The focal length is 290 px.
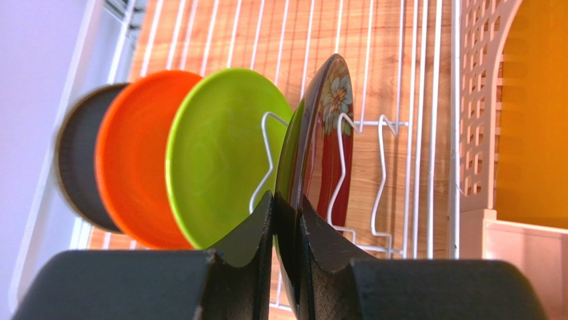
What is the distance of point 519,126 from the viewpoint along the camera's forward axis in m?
0.232

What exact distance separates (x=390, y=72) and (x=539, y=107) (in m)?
0.125

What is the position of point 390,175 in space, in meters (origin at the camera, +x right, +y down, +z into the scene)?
(0.095, 0.012, 0.270)

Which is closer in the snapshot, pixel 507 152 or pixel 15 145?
pixel 507 152

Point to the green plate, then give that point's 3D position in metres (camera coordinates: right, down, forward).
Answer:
[220, 153], at (-0.049, -0.006, 0.205)

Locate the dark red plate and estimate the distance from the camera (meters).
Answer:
[331,127], 0.202 meters

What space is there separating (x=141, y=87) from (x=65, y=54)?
0.948ft

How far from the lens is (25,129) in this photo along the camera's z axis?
0.352 m

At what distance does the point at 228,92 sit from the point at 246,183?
0.070 m

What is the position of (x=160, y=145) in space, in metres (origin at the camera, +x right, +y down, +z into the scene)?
(-0.102, -0.014, 0.228)

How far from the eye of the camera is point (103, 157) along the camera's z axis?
0.182 meters

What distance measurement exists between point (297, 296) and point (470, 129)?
0.186 m

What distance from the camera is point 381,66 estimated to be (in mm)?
294

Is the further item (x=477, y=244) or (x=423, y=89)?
(x=423, y=89)

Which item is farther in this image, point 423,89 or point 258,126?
point 423,89

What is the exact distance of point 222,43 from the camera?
1.161 ft

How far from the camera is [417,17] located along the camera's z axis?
11.54 inches

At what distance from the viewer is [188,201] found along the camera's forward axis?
0.590 feet

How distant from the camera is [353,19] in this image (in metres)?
0.313
